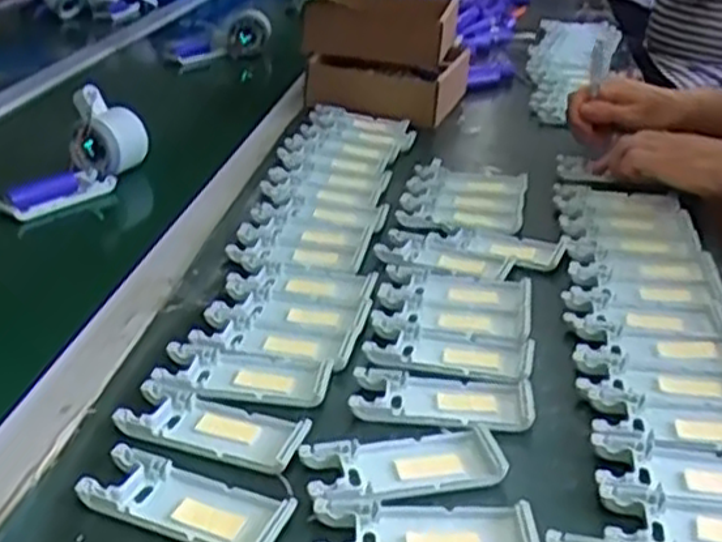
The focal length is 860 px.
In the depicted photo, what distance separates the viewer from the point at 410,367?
21.19 inches

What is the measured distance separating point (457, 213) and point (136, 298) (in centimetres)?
28.7

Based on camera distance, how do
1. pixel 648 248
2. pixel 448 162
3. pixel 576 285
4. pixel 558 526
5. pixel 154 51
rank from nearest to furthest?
pixel 558 526 → pixel 576 285 → pixel 648 248 → pixel 448 162 → pixel 154 51

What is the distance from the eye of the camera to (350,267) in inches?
25.74

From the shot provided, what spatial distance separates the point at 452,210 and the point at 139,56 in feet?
3.86

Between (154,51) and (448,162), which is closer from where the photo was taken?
(448,162)

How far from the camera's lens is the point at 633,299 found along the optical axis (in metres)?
0.62

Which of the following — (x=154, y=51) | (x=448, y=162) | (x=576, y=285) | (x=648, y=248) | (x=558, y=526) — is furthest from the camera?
(x=154, y=51)

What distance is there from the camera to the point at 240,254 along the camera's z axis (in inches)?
25.96

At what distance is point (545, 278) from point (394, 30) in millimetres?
447

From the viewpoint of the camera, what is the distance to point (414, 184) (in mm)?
790

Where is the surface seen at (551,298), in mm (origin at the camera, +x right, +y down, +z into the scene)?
(133, 19, 606)

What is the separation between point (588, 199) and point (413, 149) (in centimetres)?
20.0

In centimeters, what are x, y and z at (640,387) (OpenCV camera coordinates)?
(16.6, 6.9, 51.7)

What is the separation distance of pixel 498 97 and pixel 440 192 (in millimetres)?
344

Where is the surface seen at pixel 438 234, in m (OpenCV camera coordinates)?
(0.063, -0.030, 0.701)

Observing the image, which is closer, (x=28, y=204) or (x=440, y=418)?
(x=440, y=418)

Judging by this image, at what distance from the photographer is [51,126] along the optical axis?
1450mm

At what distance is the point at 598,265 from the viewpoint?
65.4 centimetres

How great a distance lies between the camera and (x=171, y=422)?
0.49m

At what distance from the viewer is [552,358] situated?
0.55m

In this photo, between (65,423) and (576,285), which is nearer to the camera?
(65,423)

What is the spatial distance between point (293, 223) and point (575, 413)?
30.5cm
